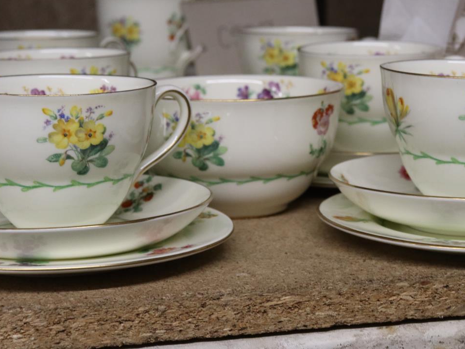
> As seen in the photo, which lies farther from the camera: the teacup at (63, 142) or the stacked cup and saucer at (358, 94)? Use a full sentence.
Ranking the teacup at (63, 142) and the stacked cup and saucer at (358, 94) by depth, the farther comes out as the stacked cup and saucer.
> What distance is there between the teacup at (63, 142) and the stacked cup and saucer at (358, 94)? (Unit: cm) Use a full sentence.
The straight-line distance between the teacup at (63, 142) and the stacked cup and saucer at (358, 94) is 21.8cm.
